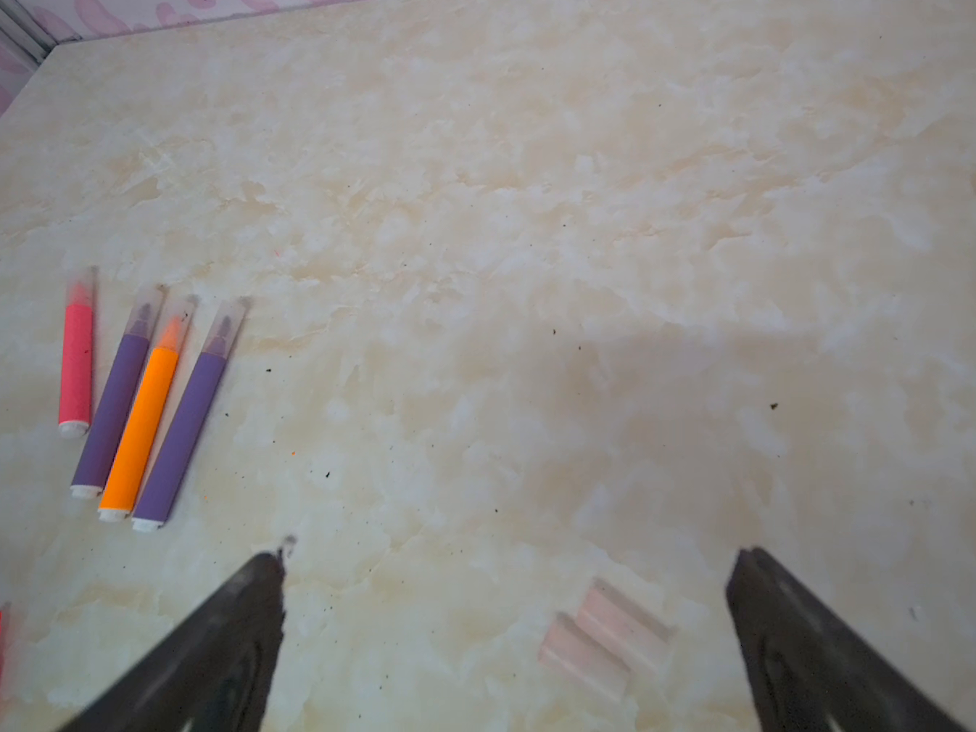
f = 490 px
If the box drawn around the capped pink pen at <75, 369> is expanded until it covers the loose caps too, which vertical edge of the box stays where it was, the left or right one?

left

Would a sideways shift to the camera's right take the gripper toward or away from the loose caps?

toward

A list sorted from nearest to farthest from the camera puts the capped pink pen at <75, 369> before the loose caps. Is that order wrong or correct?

wrong

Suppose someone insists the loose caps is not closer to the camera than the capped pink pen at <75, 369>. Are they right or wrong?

wrong

